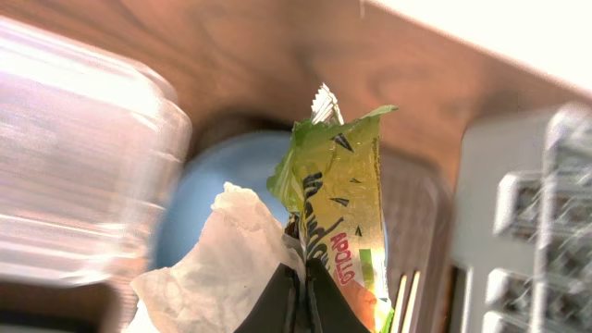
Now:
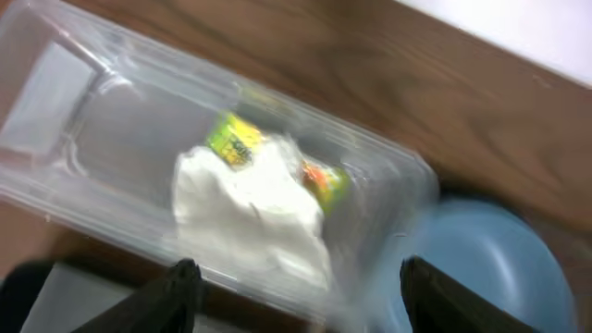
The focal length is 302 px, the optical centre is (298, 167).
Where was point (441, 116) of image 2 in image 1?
[257, 48]
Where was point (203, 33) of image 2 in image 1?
out of view
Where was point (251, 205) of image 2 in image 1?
out of view
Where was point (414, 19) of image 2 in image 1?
out of view
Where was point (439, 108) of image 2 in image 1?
[254, 40]
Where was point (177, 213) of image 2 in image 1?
out of view
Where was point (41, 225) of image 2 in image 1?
out of view
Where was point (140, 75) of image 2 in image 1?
out of view
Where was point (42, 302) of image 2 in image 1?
out of view
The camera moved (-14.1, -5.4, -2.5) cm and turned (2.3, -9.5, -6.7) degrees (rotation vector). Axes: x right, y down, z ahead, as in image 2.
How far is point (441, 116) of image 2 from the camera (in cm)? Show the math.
In image 1: (257, 48)
Lens distortion: small
With the camera's turn undone = (257, 48) rotated by (-2.3, 9.5, 6.7) degrees = (321, 61)
Shift in x = 321 - 441 = -120 px
Pixels from centre = 321 - 298 = 23 px
Depth = (focal length · move right - pixels from centre · move ahead) / shift = (302 · (-14.1) - 23 · (-2.5)) / (-120) = (-4258.2 - (-57.5)) / (-120) = -4200.7 / (-120) = 35.0 cm
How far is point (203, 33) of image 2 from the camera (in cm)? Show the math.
In image 1: out of view, so can't triangulate
Depth ≈ 32.2 cm
